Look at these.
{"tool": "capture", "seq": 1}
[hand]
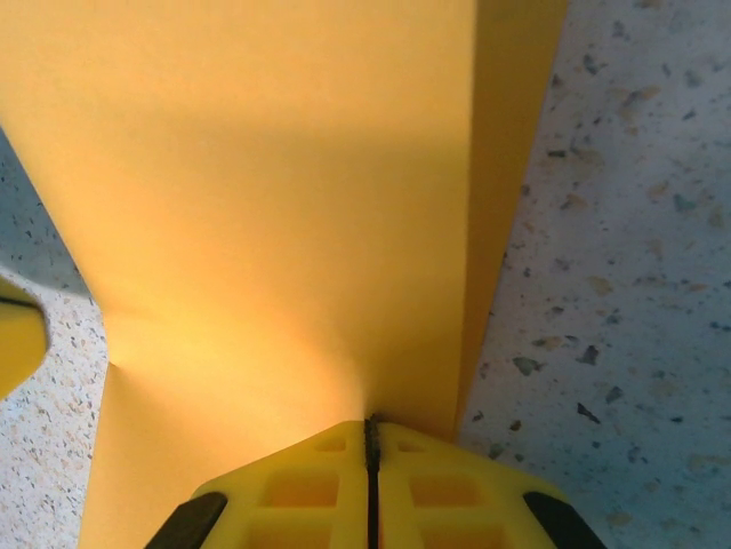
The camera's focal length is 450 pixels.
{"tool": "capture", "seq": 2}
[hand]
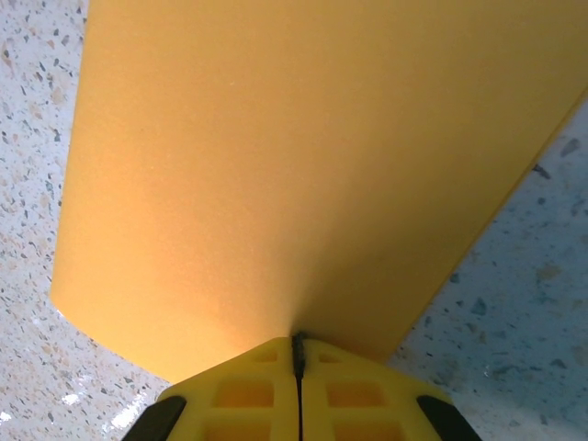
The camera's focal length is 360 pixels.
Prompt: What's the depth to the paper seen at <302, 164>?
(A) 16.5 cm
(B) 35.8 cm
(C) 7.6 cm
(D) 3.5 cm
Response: C

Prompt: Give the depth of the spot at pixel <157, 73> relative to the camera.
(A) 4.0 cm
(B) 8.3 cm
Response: B

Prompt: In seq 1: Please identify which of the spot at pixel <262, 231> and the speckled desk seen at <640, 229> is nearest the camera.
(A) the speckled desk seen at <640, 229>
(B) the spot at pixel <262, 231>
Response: A

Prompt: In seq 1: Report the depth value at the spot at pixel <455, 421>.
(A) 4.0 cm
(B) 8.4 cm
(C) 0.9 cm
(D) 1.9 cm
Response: B

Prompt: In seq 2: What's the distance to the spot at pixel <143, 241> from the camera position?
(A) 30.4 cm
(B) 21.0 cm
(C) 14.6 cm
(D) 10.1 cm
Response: D

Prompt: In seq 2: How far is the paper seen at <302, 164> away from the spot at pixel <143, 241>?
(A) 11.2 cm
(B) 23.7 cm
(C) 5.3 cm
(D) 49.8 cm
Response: C

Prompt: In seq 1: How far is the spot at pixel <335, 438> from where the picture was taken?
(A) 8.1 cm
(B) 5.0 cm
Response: A

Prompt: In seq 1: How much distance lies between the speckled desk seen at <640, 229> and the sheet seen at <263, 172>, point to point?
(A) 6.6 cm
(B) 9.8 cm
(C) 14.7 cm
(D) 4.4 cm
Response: A

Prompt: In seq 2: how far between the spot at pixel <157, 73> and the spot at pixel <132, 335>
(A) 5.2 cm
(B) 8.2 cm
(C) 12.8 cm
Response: B

